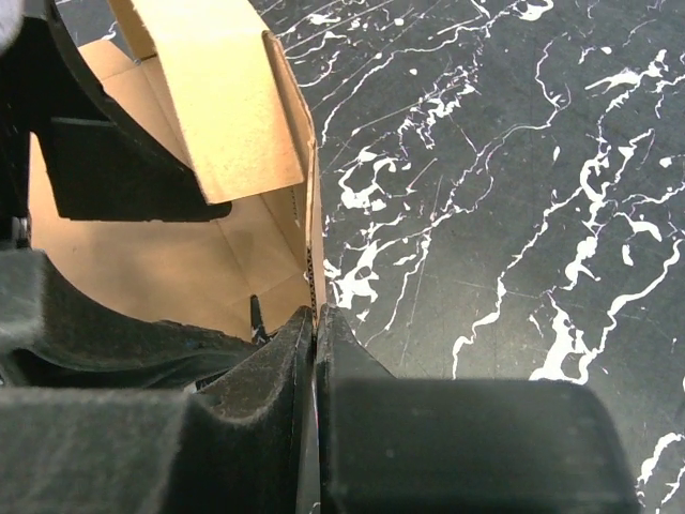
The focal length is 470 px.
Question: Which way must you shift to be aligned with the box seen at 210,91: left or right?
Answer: Left

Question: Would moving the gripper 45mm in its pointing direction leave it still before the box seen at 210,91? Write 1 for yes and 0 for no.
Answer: 0

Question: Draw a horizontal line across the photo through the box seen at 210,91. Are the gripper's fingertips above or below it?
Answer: Below

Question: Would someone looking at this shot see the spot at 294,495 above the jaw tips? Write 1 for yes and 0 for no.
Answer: 0

